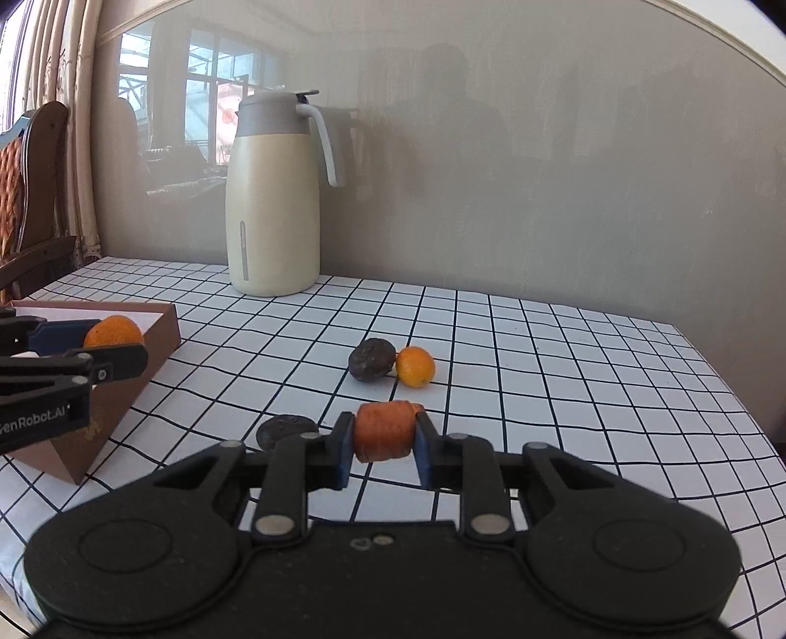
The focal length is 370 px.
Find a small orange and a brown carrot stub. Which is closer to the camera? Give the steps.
Small orange: pixel (416, 369), depth ≈ 30.5 cm
Brown carrot stub: pixel (383, 424), depth ≈ 13.1 cm
Compare the depths: 13.1 < 30.5
Closer to the camera: brown carrot stub
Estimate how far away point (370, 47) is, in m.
0.424
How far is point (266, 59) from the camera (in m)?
0.455
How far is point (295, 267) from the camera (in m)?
0.474
